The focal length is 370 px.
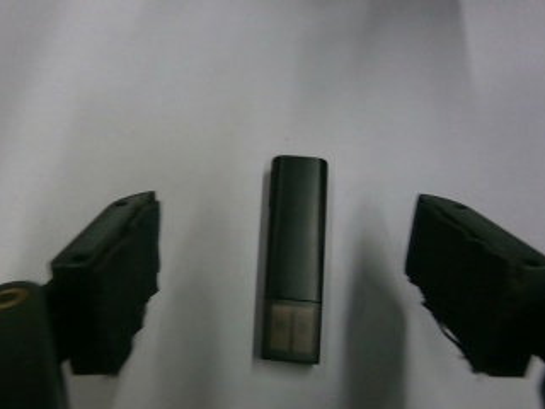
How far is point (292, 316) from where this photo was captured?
0.333 ft

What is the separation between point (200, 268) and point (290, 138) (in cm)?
5.6

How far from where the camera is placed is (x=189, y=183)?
0.124 m

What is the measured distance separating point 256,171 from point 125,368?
0.072 meters

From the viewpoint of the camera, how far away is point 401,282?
0.379 ft

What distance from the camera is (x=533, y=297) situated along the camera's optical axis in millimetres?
65

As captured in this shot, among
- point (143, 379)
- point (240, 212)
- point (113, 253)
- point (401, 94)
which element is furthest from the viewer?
point (401, 94)

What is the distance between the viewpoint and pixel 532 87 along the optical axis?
5.90 inches

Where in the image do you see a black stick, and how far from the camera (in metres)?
(295,256), 0.107 metres

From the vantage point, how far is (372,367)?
0.346 ft

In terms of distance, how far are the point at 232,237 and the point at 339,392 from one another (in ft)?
0.176

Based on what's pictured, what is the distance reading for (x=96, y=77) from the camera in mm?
138

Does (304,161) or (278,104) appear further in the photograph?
(278,104)

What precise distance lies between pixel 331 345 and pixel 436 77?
4.33 inches

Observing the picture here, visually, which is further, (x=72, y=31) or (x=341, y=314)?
(x=72, y=31)

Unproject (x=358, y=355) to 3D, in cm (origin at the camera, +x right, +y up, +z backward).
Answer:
(2.4, -4.3, -10.6)

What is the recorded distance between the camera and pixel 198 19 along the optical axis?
6.04 inches

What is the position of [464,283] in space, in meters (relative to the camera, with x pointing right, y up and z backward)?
(0.038, -0.016, -0.076)
